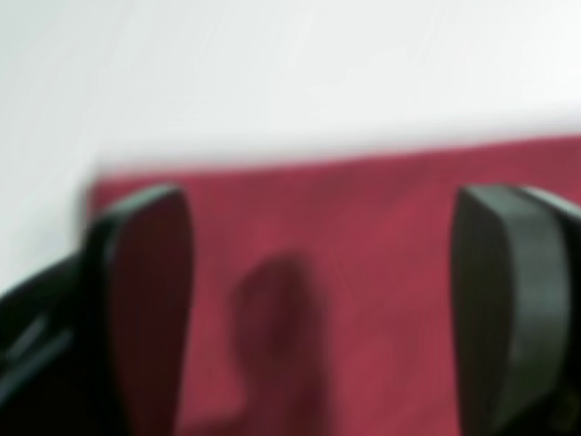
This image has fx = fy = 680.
<question>How far into the scene is point (336, 368), counting from the camera? Use inches. Digits only.</question>
<answer>7.3</answer>
<question>How far into the scene is point (87, 69), counting from the camera? Use inches. Digits only.</question>
<answer>8.3</answer>
<question>How far into the scene is point (392, 18), counting from the camera? Use inches. Digits only.</question>
<answer>9.0</answer>
<question>How far into the scene is point (385, 340), counting from the camera? Use inches. Digits only.</question>
<answer>7.5</answer>
<question>How far into the scene is point (133, 144), counting from the camera? Use inches. Digits only.</question>
<answer>8.0</answer>
<question>How far into the scene is point (41, 248), counting from the camera? Use inches. Digits only.</question>
<answer>7.5</answer>
<question>Please report the distance between the lens and point (456, 44). Use inches. Digits only.</question>
<answer>8.9</answer>
